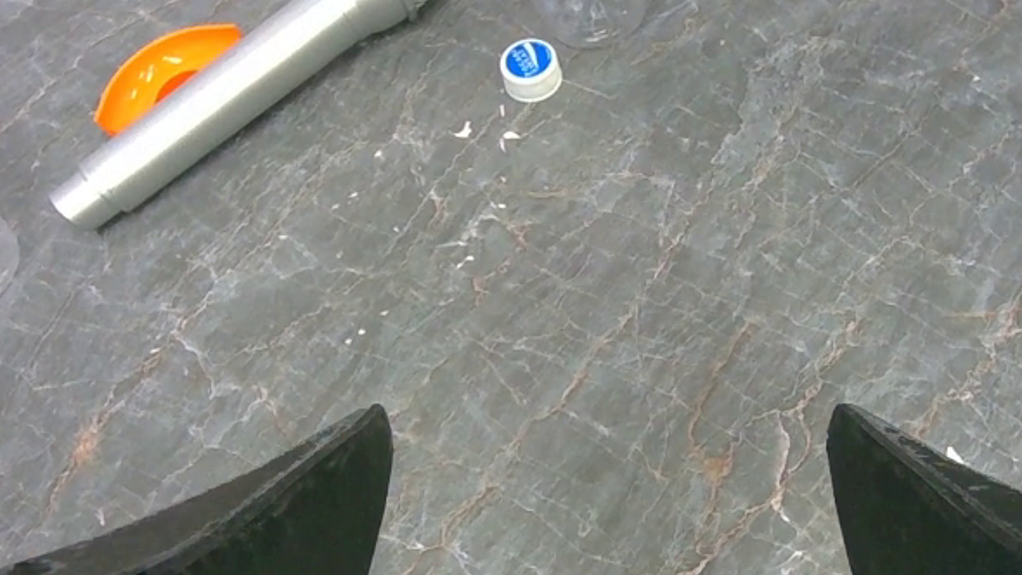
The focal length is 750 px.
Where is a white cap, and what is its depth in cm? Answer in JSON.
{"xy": [529, 61], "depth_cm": 38.2}
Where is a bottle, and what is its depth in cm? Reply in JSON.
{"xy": [584, 11], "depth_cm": 38.3}
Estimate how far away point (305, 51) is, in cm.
38.7
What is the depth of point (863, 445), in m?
0.130
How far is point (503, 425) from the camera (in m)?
0.323
